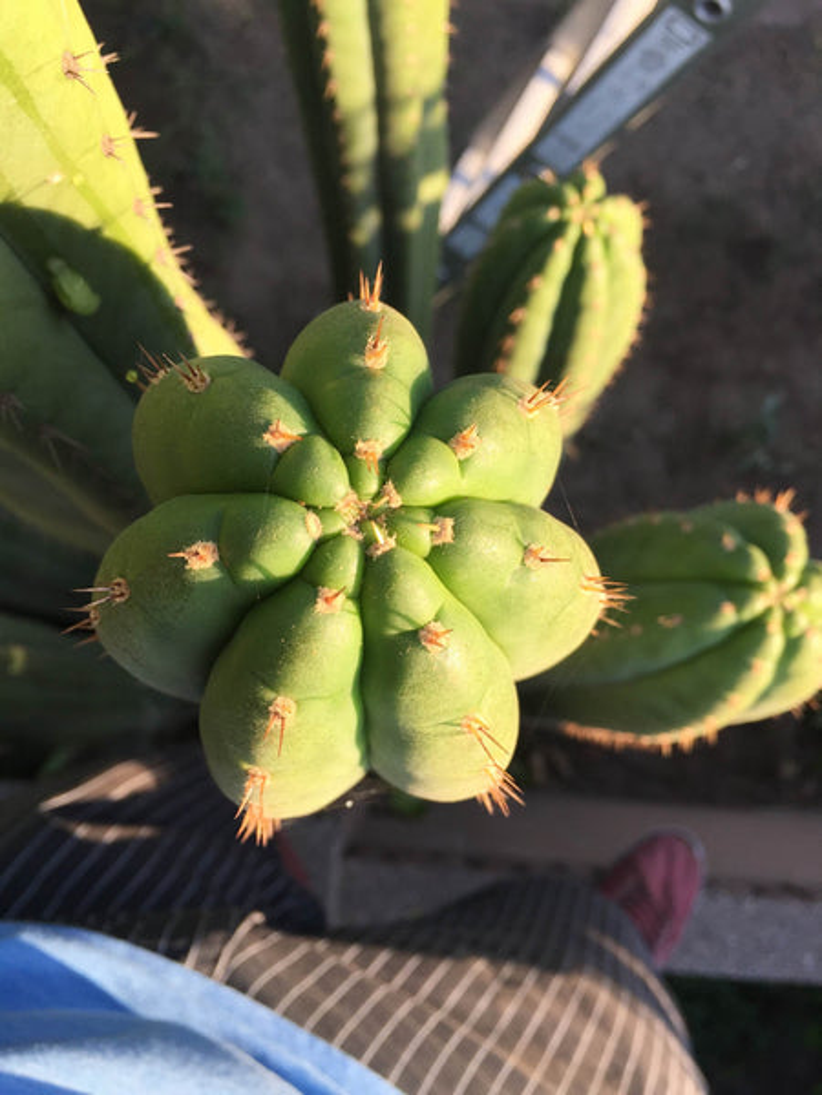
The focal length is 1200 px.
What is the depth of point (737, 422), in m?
1.06
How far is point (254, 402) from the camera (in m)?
0.46
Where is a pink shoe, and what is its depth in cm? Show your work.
Location: (658, 887)
Endpoints: (654, 962), (667, 831)
Apparent size = √((667 − 654)² + (962 − 831)²) = 132 px
Physical size ≈ 11.0 cm
Depth = focal length × physical size ÷ apparent size = 1200 × 11.0 ÷ 132 = 100.0 cm
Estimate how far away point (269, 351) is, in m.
1.04
